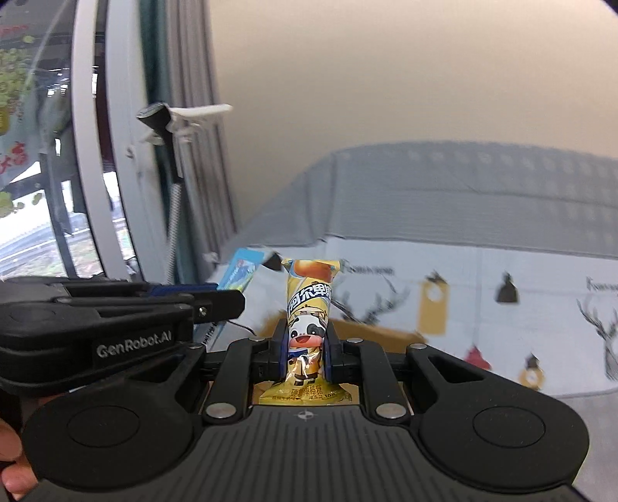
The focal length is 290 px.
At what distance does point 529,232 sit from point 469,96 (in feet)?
1.33

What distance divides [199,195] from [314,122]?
443mm

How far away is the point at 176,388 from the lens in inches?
2.46

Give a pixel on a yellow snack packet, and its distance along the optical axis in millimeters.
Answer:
(309, 304), 136 millimeters

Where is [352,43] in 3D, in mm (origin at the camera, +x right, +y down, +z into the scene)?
(132, -669, 704)

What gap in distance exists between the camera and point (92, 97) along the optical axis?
0.69 metres

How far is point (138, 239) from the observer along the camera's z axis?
1025mm

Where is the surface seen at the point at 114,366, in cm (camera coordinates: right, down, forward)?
(-6.5, 3.6, 7.6)

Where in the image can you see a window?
(38, 193)

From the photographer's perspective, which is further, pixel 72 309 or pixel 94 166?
pixel 94 166

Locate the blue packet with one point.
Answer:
(242, 273)

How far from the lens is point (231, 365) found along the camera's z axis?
7.8 centimetres

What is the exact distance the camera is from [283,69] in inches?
32.96

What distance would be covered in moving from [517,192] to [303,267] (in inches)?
24.82

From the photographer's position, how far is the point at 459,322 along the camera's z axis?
51.7cm

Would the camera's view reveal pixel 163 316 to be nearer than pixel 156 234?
Yes

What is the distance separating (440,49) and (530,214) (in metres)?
0.52

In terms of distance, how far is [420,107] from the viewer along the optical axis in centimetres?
69.2

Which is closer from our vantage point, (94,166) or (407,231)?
(407,231)

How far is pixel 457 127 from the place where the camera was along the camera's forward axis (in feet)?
2.17
